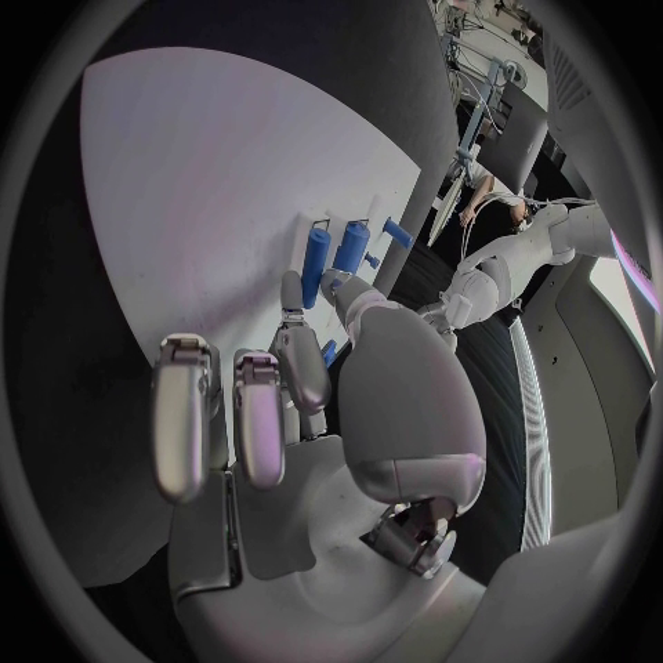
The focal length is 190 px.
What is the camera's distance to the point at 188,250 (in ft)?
0.23

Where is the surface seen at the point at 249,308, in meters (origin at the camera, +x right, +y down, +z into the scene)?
(-0.057, -0.013, 0.130)

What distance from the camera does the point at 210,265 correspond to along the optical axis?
86 millimetres

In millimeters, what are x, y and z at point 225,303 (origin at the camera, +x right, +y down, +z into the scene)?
(-64, -14, 108)

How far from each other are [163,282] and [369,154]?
0.585 feet

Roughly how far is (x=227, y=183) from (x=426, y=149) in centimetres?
34.4

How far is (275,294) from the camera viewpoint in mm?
148

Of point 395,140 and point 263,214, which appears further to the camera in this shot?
point 395,140

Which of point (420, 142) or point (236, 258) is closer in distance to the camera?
point (236, 258)

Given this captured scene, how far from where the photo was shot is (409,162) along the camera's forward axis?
215 millimetres

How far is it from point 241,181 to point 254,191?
0.033 feet

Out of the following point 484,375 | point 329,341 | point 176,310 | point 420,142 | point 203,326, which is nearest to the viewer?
point 176,310

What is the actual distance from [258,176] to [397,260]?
516mm

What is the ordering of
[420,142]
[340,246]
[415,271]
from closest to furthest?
[340,246]
[420,142]
[415,271]

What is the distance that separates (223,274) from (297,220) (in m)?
0.06

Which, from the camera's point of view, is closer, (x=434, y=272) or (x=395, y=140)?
(x=395, y=140)

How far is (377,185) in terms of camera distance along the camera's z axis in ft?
0.60

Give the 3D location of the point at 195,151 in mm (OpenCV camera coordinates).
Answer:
(-53, -58, 50)

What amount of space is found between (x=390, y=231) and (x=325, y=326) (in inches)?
6.10

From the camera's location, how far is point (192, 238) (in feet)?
0.23

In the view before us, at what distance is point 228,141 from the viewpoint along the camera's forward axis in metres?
0.06

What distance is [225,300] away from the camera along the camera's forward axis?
0.352 feet

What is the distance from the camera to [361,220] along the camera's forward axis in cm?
15.8
